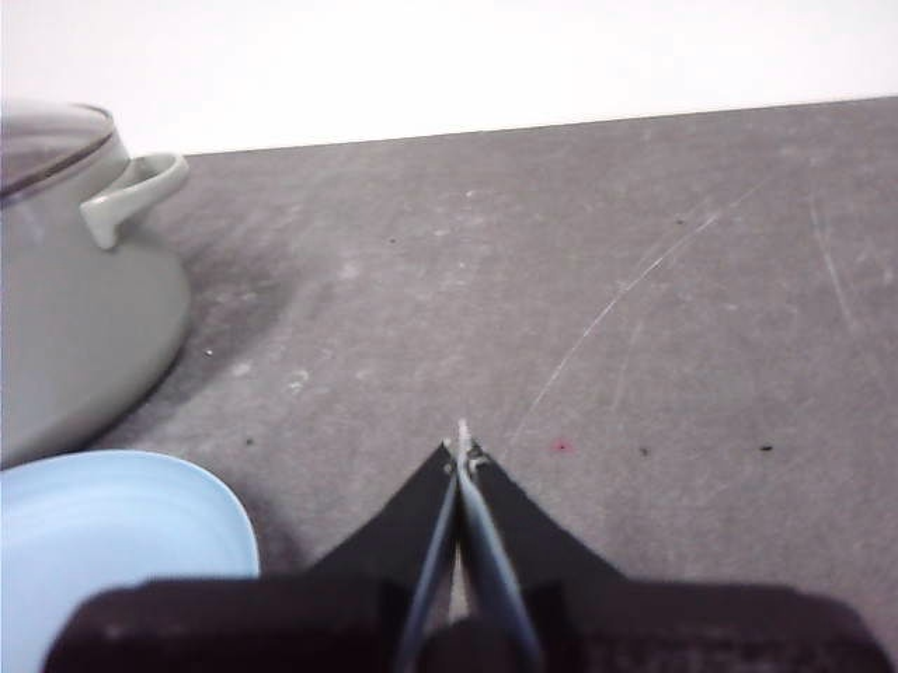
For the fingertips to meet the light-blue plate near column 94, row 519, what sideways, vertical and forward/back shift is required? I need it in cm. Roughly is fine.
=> Left by 16 centimeters / down by 11 centimeters / forward by 12 centimeters.
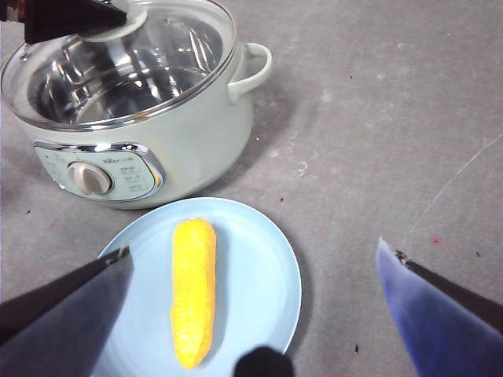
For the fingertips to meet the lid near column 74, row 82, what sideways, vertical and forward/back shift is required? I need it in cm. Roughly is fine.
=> Left by 22 centimeters / up by 4 centimeters / forward by 32 centimeters.
